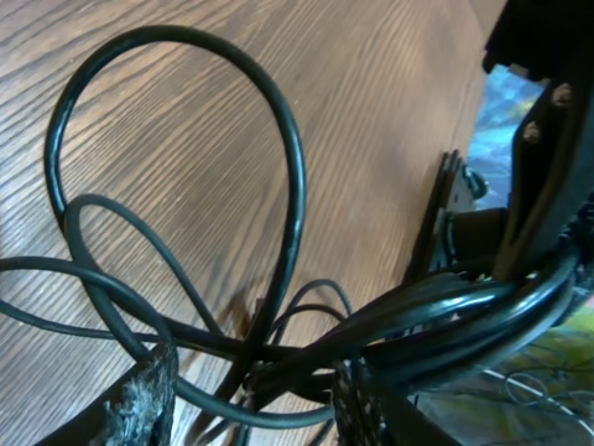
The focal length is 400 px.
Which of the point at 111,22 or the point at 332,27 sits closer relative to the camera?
the point at 111,22

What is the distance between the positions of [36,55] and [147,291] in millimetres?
142

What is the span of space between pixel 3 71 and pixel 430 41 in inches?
22.98

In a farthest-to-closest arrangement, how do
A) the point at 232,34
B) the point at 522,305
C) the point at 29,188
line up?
the point at 232,34, the point at 29,188, the point at 522,305

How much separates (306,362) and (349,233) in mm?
292

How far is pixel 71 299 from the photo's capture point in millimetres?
197

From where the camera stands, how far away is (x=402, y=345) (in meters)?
0.10

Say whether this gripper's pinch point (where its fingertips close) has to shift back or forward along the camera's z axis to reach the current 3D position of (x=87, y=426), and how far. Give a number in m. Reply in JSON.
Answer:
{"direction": "back", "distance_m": 0.040}

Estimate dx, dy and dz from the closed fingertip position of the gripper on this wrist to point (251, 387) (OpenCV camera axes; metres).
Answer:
(-0.003, 0.011, 0.013)

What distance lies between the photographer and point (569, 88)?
0.13 metres

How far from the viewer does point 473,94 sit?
0.73 m

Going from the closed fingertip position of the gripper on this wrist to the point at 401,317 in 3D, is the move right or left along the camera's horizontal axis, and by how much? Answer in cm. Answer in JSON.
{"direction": "right", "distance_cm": 3.4}

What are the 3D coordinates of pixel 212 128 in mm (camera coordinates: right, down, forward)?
(-61, -68, 283)

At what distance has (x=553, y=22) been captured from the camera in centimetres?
13.0

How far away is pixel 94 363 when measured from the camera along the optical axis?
20.1 centimetres

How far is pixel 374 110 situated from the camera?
46.1cm

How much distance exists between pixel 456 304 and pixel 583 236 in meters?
0.04

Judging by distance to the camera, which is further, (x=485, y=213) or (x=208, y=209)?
(x=485, y=213)

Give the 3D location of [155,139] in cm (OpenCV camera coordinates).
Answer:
(-9.0, -5.3, 24.7)

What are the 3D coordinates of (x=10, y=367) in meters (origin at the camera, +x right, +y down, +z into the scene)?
(-0.132, 0.066, 0.172)

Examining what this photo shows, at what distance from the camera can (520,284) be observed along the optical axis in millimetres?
105

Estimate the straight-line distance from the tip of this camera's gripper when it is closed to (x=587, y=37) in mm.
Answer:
123

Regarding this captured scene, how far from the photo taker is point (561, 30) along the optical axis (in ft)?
0.43

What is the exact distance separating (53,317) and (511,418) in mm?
1567

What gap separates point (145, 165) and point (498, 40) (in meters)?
0.19

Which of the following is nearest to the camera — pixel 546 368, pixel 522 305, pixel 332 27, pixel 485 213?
pixel 522 305
